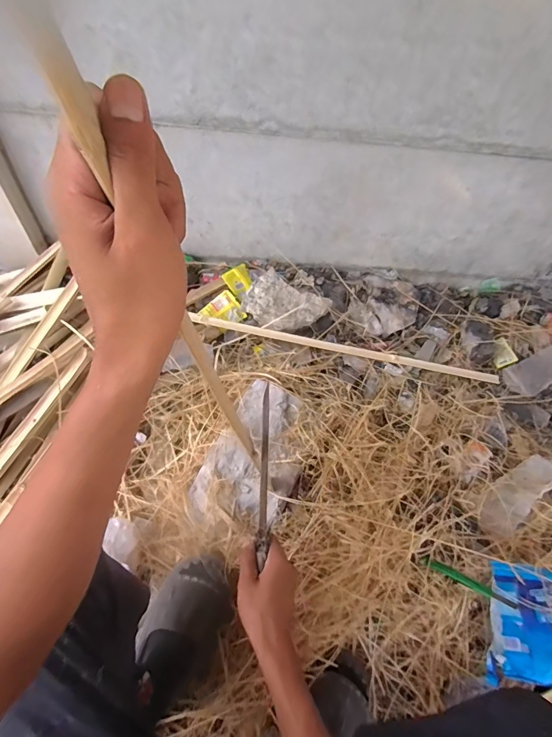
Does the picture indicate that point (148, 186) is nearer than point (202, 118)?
Yes

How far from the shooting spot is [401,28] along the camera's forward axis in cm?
77.1

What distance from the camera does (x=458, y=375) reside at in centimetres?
110.8

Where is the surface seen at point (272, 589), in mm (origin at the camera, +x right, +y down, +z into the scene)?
(-4, 267, 478)

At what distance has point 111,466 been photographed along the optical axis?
10.16 inches

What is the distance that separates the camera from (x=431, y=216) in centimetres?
111.2

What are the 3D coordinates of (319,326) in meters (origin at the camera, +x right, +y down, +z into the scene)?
(0.126, -0.121, 1.148)

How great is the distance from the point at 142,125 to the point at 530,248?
132.6cm

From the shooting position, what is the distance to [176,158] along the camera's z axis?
38.89 inches

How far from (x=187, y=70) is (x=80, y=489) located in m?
0.932

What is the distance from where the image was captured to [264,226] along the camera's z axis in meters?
1.140

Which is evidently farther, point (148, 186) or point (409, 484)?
point (409, 484)

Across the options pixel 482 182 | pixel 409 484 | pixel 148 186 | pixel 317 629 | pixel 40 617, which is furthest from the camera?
pixel 482 182

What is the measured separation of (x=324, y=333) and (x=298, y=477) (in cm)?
45.1

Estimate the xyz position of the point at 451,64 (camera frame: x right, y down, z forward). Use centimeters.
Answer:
(36.3, -62.9, 81.8)

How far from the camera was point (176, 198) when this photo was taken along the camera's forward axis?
0.733 feet

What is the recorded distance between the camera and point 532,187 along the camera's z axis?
102.4cm

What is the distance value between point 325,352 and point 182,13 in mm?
800

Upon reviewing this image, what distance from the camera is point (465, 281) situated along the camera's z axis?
1288mm

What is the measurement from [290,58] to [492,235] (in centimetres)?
73.0

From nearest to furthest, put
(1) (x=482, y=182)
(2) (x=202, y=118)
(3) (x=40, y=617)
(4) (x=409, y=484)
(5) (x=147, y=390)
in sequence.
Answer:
(5) (x=147, y=390), (3) (x=40, y=617), (4) (x=409, y=484), (2) (x=202, y=118), (1) (x=482, y=182)

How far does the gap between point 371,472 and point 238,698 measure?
0.460 m

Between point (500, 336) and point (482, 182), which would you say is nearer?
point (482, 182)
